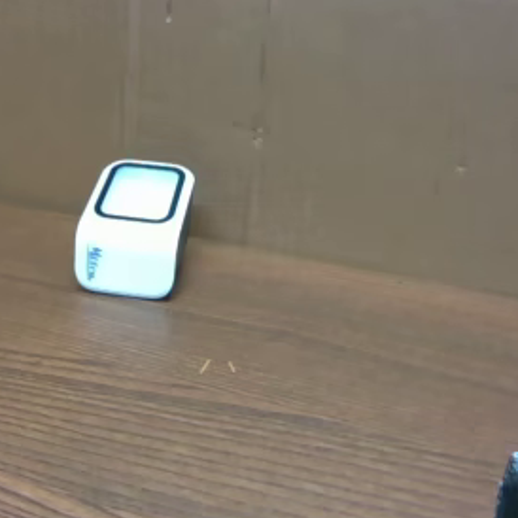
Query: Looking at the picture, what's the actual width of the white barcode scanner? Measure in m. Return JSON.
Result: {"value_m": 0.094}
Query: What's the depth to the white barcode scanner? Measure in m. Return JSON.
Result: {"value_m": 0.527}
